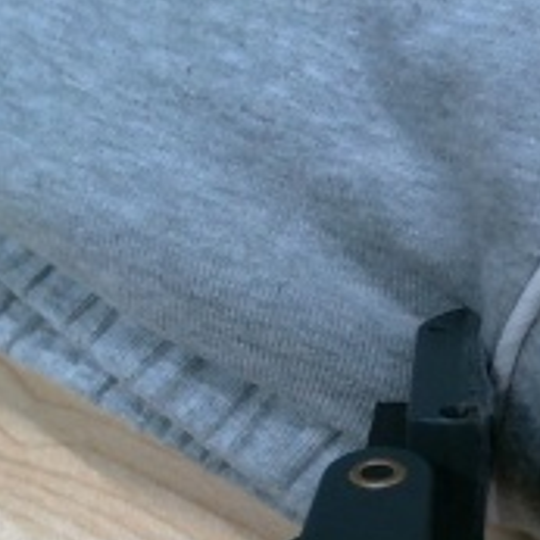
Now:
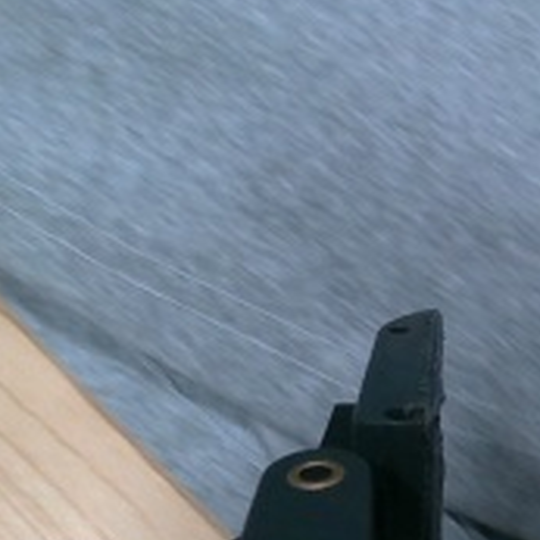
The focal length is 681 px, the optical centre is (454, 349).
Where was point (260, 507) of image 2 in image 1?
on the gripper
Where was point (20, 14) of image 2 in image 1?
out of view
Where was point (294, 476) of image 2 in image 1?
on the gripper
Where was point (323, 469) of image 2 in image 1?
on the gripper
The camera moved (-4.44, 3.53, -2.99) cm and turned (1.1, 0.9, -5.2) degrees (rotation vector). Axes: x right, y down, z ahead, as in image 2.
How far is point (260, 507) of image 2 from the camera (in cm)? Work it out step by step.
Match in image 1: it moves with the camera, so can't triangulate
Estimated depth ≈ 6.5 cm
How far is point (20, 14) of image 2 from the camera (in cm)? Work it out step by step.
Match in image 1: out of view, so can't triangulate
Estimated depth ≈ 14.2 cm
